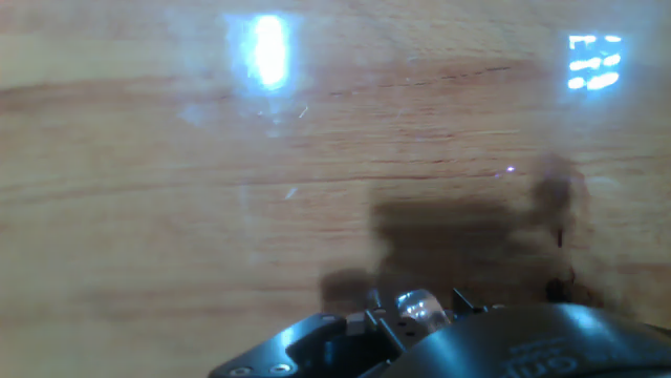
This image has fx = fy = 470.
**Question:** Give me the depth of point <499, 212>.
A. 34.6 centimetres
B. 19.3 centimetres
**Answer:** A.

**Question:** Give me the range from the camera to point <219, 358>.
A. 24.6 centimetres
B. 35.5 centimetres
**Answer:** B.

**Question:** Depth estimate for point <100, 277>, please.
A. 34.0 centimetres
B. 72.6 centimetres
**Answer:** A.

